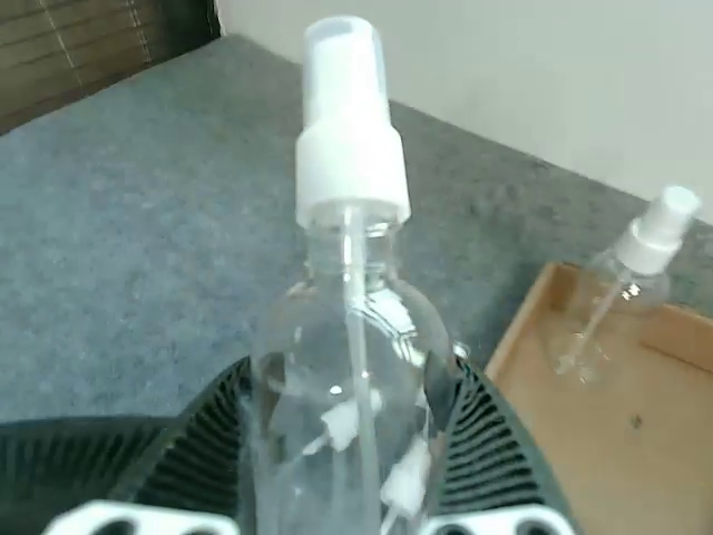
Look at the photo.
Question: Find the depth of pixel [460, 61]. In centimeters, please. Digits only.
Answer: 45

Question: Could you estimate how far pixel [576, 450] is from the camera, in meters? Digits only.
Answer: 0.28

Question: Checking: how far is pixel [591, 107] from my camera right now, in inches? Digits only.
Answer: 16

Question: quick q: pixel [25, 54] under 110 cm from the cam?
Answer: Yes

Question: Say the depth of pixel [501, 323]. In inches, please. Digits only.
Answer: 14

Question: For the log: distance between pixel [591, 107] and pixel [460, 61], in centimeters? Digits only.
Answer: 12

